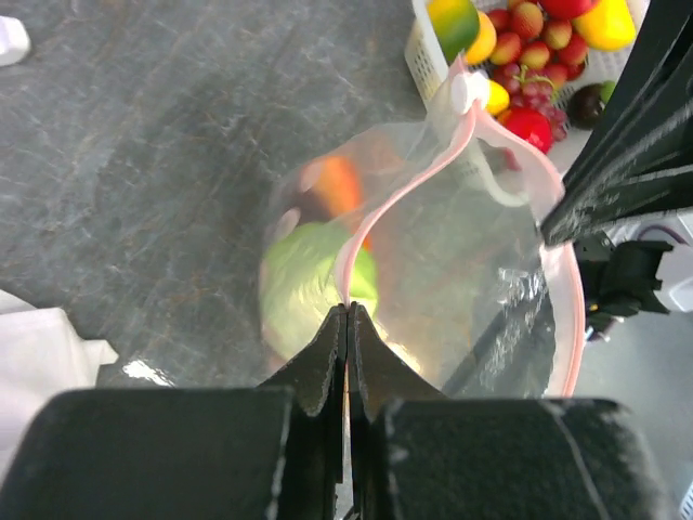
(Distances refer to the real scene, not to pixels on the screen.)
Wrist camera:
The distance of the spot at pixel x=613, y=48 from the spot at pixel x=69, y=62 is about 65 cm.
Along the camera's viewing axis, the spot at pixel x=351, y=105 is 51 cm out.
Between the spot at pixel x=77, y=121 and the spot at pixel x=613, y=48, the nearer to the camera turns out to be the spot at pixel x=77, y=121.
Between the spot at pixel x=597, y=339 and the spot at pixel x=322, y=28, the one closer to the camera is the spot at pixel x=322, y=28.
